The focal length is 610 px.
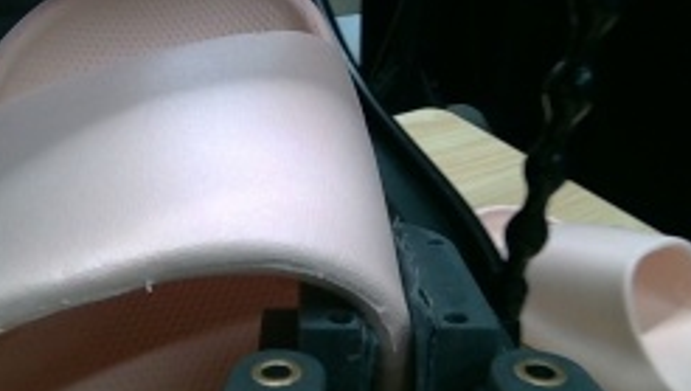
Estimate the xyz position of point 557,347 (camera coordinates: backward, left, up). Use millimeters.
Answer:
(-363, -125, -90)

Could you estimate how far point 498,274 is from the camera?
25.0 cm

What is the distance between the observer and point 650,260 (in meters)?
0.363

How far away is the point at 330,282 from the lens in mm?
83

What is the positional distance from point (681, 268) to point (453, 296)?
1.118 feet

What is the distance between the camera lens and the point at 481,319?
0.263 feet

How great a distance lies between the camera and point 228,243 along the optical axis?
0.080 m

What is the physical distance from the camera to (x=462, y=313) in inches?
3.20

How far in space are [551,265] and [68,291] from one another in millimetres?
327

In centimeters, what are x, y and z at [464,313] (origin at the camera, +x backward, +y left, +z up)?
(-8.1, -1.6, -1.6)

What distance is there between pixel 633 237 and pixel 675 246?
2.3 cm

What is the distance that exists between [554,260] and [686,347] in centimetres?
9.1

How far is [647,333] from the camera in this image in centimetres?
36.5

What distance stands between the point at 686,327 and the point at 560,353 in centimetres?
7.9

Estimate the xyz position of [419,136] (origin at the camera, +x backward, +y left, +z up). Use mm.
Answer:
(-607, -71, 56)

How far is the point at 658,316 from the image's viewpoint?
0.374 m

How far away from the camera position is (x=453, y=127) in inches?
24.75
